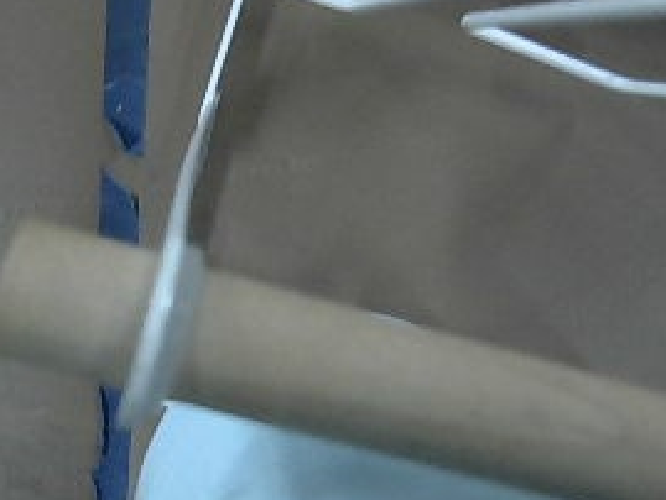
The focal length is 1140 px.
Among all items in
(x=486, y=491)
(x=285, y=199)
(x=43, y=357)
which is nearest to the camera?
(x=43, y=357)

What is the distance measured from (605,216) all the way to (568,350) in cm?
3.6

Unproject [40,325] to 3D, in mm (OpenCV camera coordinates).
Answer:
(-27, 7, 106)

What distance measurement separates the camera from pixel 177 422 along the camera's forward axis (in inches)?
7.04

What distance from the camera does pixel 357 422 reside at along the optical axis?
11.0cm

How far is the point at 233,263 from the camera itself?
0.284 m

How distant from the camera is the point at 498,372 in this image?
0.369 feet

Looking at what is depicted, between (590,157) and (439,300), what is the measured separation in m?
0.052

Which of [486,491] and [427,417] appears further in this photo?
[486,491]

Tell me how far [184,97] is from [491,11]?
2.99 inches

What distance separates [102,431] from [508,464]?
198mm

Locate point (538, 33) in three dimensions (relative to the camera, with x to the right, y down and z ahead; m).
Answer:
(0.049, -0.052, 0.276)

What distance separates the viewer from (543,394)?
112 mm

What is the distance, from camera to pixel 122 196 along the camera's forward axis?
0.280 metres

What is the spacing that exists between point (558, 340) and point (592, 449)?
0.184 m

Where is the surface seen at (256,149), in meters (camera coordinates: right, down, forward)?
(-0.019, -0.024, 0.278)

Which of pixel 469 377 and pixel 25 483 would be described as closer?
pixel 469 377

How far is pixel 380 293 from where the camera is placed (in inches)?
11.34

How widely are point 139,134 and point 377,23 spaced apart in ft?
0.207

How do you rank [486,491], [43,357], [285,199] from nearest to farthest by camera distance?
[43,357], [486,491], [285,199]

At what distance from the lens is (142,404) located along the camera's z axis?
109mm

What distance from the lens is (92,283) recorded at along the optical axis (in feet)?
0.347
